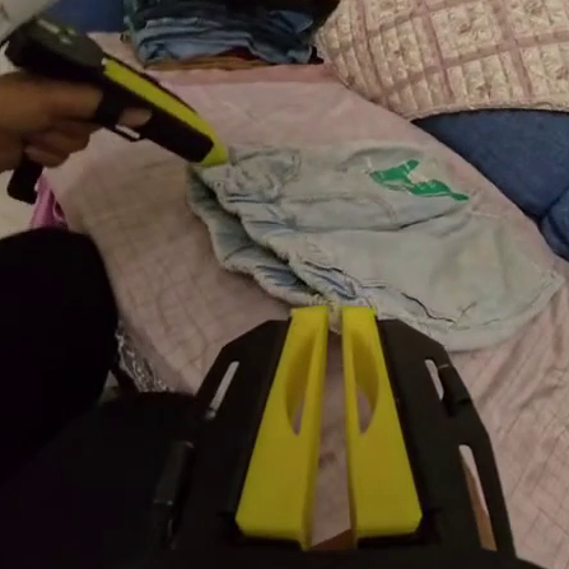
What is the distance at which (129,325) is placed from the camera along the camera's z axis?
0.44m

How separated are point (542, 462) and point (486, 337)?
0.21 metres

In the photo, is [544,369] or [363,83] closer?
[544,369]

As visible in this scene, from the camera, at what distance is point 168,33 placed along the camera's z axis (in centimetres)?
100.4

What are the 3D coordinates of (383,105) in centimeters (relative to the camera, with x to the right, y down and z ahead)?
(31.4, -61.7, 112.0)

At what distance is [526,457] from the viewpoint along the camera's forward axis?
0.37 m

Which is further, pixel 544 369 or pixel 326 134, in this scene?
pixel 326 134

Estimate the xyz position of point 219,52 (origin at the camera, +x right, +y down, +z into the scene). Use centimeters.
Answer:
(-24.8, -78.5, 110.8)

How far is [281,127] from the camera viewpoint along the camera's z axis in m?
0.85

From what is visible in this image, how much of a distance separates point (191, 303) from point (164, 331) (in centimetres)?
5.1

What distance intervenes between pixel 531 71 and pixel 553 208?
1.323 feet

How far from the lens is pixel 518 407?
42.1 cm

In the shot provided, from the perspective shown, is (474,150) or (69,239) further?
(474,150)

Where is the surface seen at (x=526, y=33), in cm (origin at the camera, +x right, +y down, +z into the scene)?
(64.9, -75.5, 74.8)

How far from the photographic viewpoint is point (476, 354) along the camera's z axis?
0.48m

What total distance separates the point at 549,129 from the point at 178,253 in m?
0.99

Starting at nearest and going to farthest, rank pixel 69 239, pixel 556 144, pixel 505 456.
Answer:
pixel 505 456
pixel 69 239
pixel 556 144

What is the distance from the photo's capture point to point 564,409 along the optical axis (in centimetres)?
43.3

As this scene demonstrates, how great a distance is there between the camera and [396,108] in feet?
3.57

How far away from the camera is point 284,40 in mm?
1144

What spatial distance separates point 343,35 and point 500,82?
0.62 metres

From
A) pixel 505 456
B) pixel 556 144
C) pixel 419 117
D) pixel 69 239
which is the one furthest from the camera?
pixel 419 117

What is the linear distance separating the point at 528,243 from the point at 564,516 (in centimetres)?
68.9
